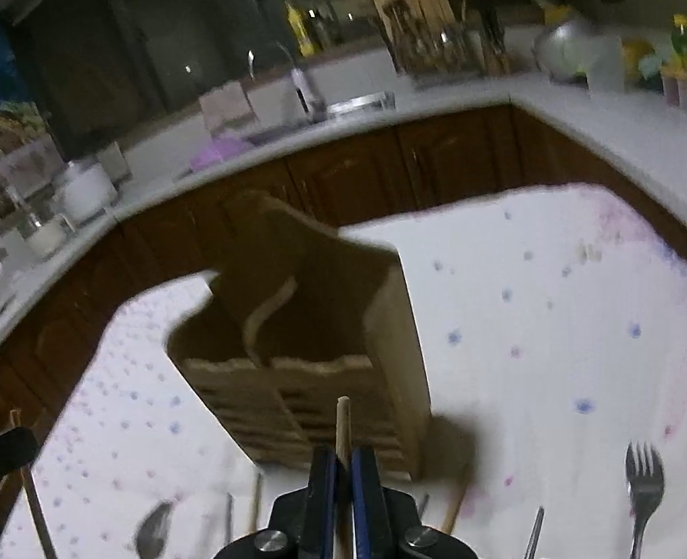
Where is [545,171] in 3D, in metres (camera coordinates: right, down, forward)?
(0.514, -0.296, 0.966)

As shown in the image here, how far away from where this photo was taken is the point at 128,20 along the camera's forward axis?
1633 millimetres

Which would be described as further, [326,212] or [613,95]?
[326,212]

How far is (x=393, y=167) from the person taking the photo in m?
1.249

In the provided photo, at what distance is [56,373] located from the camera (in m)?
1.019

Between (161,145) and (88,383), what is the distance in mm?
1614

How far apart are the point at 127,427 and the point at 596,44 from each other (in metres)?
1.269

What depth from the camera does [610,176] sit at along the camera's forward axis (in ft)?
1.859

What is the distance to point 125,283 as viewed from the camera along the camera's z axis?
4.653ft

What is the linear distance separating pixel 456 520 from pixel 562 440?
0.094 metres

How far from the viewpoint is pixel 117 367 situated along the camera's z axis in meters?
0.520

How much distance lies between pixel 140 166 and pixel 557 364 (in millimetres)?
2074

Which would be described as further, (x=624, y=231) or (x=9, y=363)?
(x=9, y=363)

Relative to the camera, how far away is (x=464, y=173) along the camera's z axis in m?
1.230

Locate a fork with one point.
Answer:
(642, 495)

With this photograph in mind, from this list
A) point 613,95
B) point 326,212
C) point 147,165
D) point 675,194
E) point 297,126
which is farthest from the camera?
point 147,165

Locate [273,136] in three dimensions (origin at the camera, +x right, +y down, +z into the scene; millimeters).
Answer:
(-270, -572, 1569)

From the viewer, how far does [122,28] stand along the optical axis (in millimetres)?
1654
